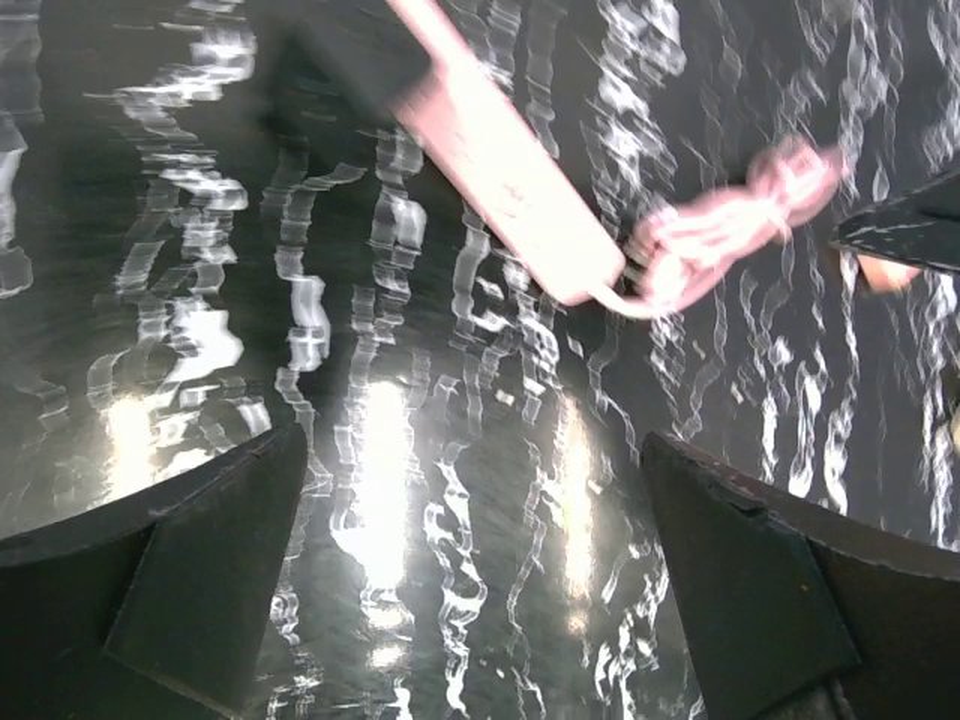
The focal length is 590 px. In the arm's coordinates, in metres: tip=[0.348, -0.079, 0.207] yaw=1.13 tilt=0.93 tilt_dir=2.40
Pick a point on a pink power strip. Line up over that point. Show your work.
Pink power strip: pixel (458, 113)
Going straight down, the gripper lands at: (347, 400)
Offset right in the image ≈ 0.049 m
Offset up in the image ≈ 0.156 m
Image right, in the arm's axes = (cos(yaw), sin(yaw)) = (cos(1.13), sin(1.13)) = (0.427, 0.904)
Image up, in the arm's axes = (-sin(yaw), cos(yaw)) = (-0.904, 0.427)
Move = offset right · image right + offset up · image up = 0.049 · (0.427, 0.904) + 0.156 · (-0.904, 0.427) = (-0.120, 0.111) m
Goal = tip + move = (0.348, -0.079) + (-0.120, 0.111) = (0.228, 0.032) m
Length of the move = √((-0.120)² + 0.111²) = 0.163 m
Lined up before the move (within 0.02 m)? 0.163 ≥ 0.02, so no
